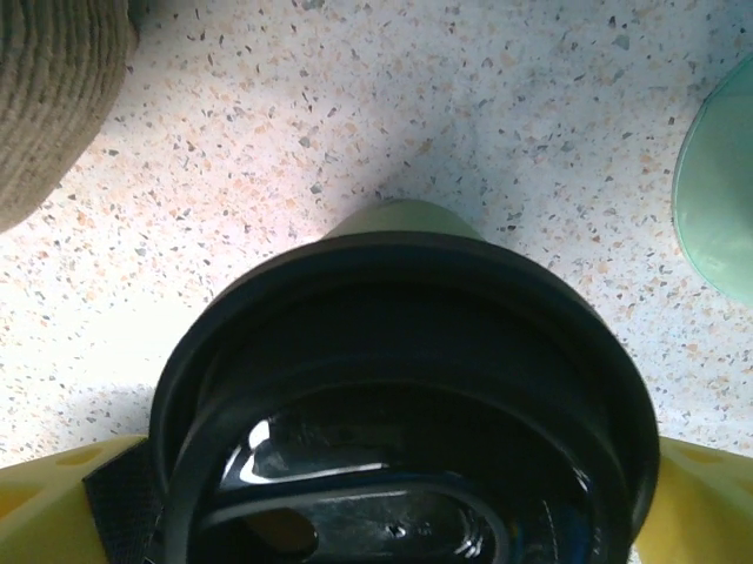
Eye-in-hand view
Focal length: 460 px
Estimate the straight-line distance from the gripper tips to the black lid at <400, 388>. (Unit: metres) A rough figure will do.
0.04 metres.
